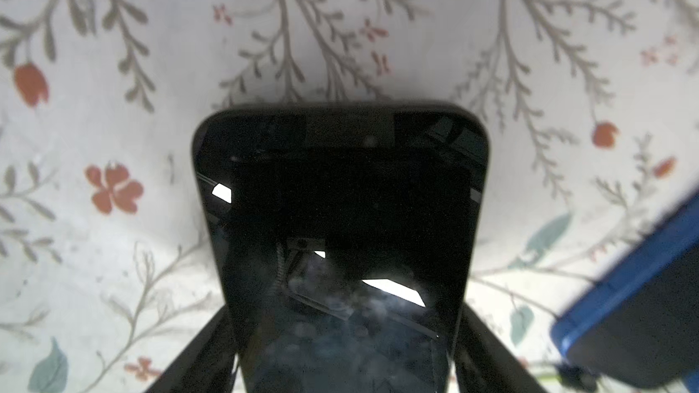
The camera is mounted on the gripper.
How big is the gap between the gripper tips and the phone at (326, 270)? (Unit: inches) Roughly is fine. approx 1 inch
